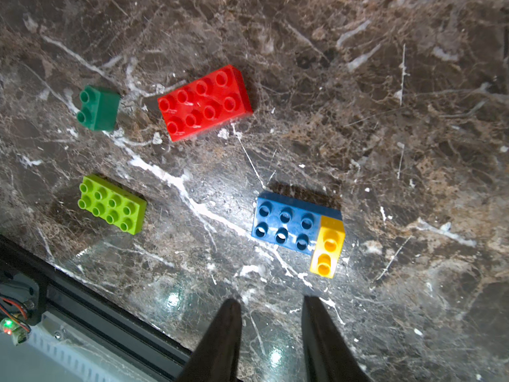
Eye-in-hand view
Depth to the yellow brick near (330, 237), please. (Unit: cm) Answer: 13.8 cm
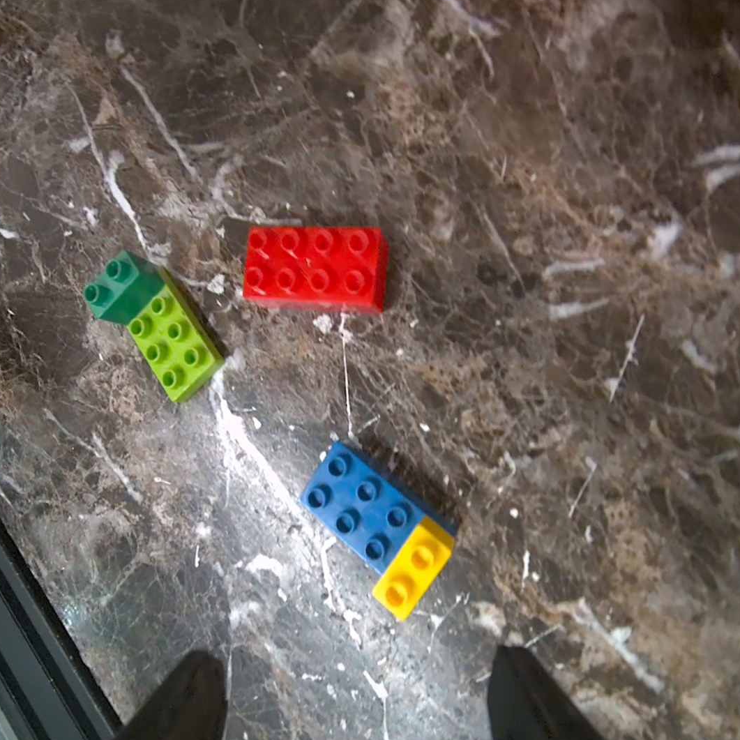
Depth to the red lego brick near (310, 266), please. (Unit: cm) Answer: 21.2 cm
